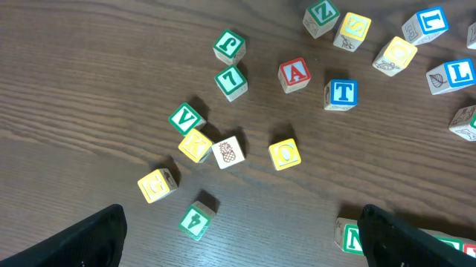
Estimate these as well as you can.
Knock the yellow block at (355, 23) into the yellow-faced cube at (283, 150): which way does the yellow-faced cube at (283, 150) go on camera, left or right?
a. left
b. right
a.
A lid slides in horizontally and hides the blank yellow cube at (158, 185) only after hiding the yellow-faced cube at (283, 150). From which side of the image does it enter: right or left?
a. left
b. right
b.
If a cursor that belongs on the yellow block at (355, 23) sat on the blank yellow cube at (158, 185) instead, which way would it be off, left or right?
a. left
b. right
a.
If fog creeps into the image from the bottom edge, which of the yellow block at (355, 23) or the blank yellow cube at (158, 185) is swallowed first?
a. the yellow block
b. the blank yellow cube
b.
